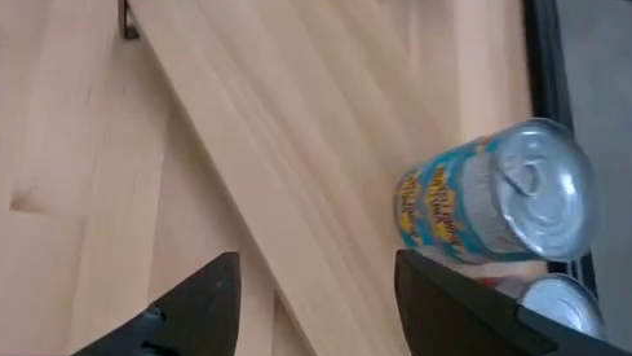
will need to grip the blue-sided tin at (x=498, y=201), how wide is it
Report lengths in centimeters. 7.6 cm.
